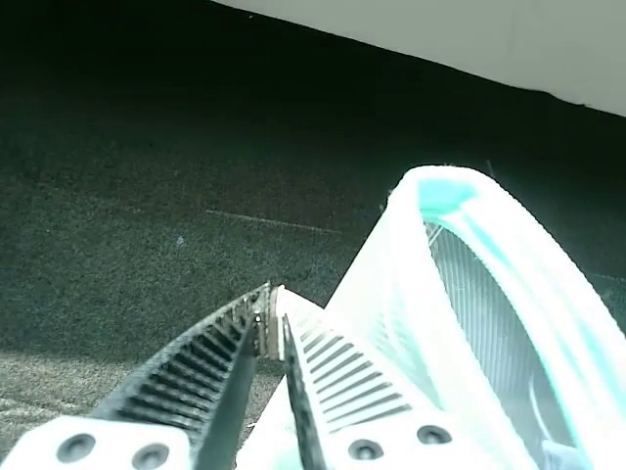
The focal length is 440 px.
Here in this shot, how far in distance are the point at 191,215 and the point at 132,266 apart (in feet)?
0.137

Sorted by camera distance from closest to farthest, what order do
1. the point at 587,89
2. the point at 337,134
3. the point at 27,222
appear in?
the point at 27,222 → the point at 337,134 → the point at 587,89

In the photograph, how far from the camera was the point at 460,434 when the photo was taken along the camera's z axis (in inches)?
3.00

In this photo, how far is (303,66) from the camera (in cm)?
29.3

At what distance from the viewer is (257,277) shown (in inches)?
10.10

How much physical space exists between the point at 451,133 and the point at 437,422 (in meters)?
0.267

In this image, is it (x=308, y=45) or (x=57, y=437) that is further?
(x=308, y=45)

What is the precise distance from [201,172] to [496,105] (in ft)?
0.721

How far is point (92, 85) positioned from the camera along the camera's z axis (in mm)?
254

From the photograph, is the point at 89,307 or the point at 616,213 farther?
the point at 616,213

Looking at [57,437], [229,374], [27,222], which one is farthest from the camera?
[27,222]

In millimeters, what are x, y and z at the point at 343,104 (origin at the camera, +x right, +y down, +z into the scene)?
(27, -83, 295)

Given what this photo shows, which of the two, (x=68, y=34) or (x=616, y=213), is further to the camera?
(x=616, y=213)

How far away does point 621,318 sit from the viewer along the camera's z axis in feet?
1.048

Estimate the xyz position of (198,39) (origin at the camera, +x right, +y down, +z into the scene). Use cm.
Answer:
(-6.5, -11.8, 27.7)

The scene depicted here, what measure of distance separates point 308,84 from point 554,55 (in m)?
0.201

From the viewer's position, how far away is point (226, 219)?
0.848 ft

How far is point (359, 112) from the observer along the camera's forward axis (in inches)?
11.68

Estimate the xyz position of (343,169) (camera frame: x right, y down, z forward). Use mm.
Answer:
(27, -38, 285)

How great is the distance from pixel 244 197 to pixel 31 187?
0.366 ft

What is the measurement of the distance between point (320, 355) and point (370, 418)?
2.1 centimetres

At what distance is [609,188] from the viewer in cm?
34.0

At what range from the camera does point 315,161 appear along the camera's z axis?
0.281 m
